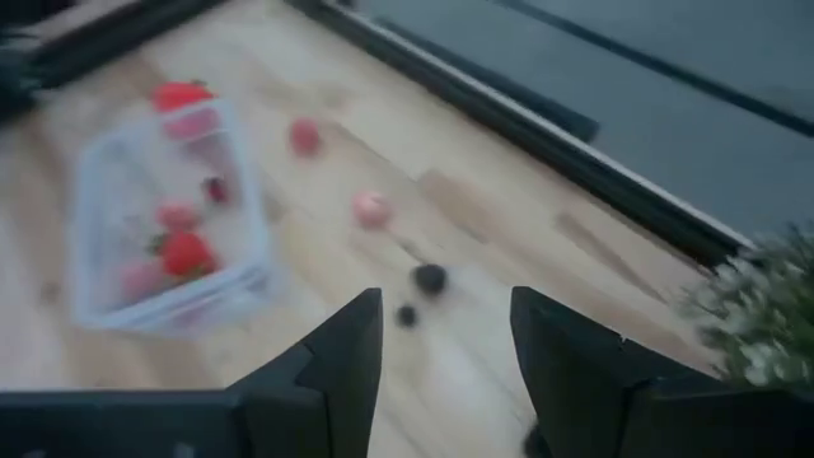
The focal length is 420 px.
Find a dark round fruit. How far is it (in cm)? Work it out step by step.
Position in the image: (427, 274)
Edge pixels: (413, 280), (445, 280)
Apparent size = 445 - 413 = 32 px
Actual size ~ 2.5 cm
Distance = focal length * actual size / apparent size = 420 * 2.5 / 32 = 32.8 cm
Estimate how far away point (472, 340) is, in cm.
30.0
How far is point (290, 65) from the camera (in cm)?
49.1
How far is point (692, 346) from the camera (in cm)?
28.3
